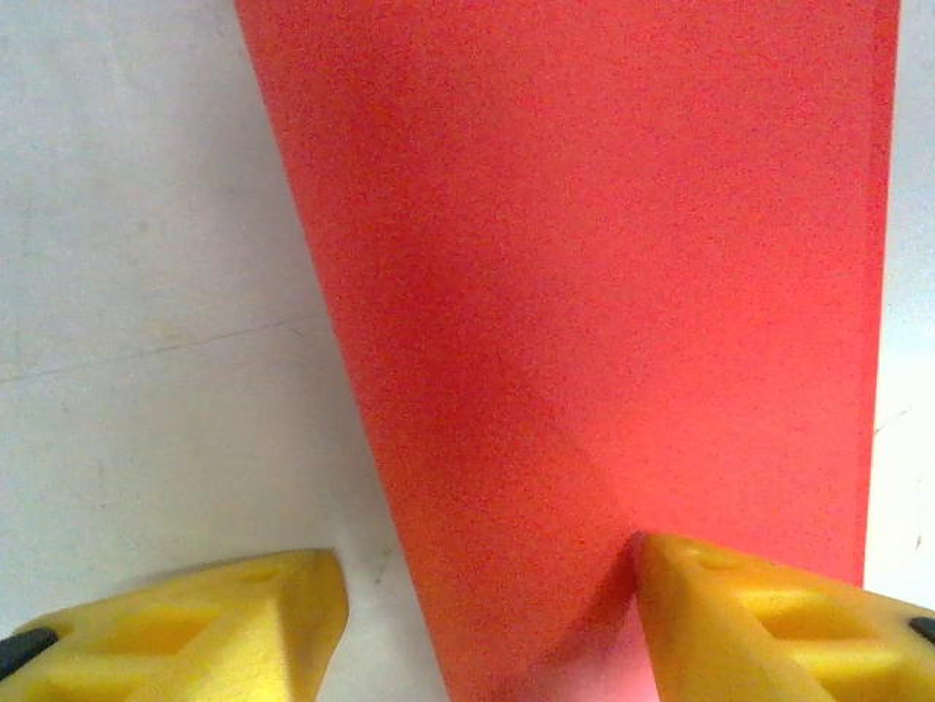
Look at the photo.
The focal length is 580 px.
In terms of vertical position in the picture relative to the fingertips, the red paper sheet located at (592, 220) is further up.
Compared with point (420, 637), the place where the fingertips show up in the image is higher.
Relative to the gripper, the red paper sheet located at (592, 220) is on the right.
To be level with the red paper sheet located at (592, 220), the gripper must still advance 1.3 cm.
